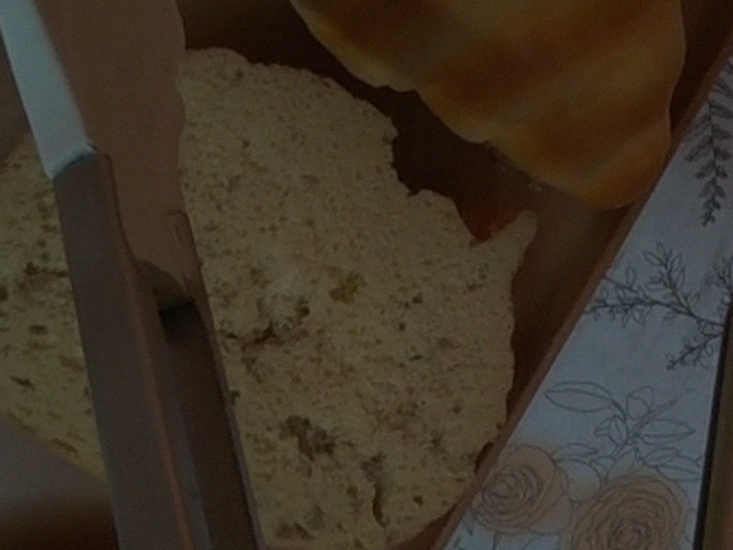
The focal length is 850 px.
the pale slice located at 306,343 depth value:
17.2 centimeters.
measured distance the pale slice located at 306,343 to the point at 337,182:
3.3 centimeters.
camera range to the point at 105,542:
19.6 centimeters.
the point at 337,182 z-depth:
16.4 centimeters.
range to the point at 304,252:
16.7 centimeters.
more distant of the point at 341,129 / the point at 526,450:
The point at 526,450.
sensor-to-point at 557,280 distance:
20.5 centimeters.
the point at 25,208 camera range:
15.4 centimeters.
